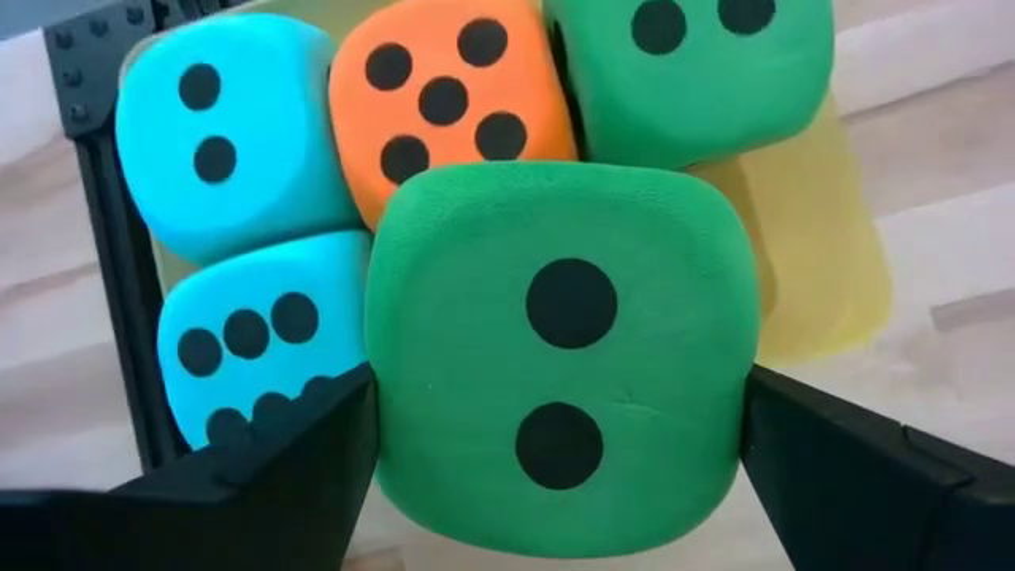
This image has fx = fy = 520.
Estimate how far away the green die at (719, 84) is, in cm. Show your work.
Physical size ≈ 7.5 cm
Endpoints: (570, 84), (827, 84)
Size in the image = 827 − 570 = 257 px
Depth = focal length × physical size / size in the image = 520 × 7.5 / 257 = 15.2 cm
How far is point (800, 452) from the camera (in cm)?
8.2
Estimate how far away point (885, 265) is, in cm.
22.6
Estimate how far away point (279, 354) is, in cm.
17.1
